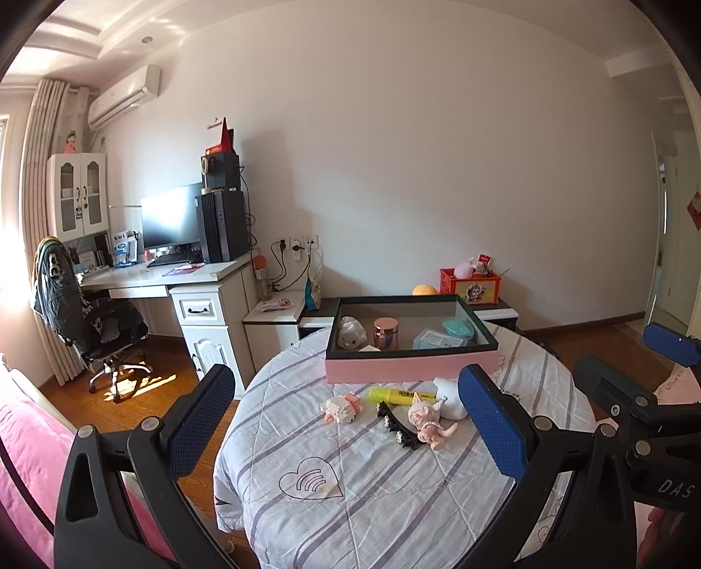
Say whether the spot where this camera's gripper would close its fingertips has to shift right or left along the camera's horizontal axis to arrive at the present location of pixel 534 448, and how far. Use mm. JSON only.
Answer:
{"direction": "right", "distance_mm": 56}

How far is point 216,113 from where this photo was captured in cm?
136.3

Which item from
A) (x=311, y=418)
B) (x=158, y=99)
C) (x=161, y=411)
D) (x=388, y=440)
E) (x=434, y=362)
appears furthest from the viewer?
(x=158, y=99)

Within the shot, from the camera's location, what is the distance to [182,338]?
1915mm

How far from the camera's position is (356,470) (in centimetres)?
25.1

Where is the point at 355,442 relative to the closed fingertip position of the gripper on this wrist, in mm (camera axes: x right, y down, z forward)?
(15, 157, 164)

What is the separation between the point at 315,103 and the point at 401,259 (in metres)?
1.09

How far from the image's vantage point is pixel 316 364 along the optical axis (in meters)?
0.46

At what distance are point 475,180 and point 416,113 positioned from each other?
54.7 cm

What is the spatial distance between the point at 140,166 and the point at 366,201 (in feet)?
5.74

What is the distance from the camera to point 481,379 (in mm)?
92

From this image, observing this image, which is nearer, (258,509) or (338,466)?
(258,509)

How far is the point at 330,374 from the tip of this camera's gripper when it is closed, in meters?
0.30

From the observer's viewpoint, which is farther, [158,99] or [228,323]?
[158,99]

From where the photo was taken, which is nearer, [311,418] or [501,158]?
[311,418]

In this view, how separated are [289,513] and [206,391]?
0.22 meters

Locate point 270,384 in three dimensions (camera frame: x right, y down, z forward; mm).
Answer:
(-120, 158, 413)

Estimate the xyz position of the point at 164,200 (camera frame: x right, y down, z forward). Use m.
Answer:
(-1.152, -0.561, 1.391)

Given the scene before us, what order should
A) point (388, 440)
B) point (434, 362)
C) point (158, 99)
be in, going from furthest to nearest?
point (158, 99) → point (434, 362) → point (388, 440)

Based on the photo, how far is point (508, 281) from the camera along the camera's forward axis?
1591mm

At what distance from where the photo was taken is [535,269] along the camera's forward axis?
1551 mm

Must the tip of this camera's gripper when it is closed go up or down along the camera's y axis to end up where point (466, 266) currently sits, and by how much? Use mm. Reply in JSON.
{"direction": "up", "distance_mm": 157}

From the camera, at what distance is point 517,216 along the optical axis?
1459mm

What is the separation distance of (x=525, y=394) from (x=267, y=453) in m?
0.38

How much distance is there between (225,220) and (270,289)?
53.5cm

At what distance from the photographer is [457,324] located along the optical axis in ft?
1.63

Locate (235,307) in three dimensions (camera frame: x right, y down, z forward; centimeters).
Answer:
(-54.2, 10.0, 126.8)
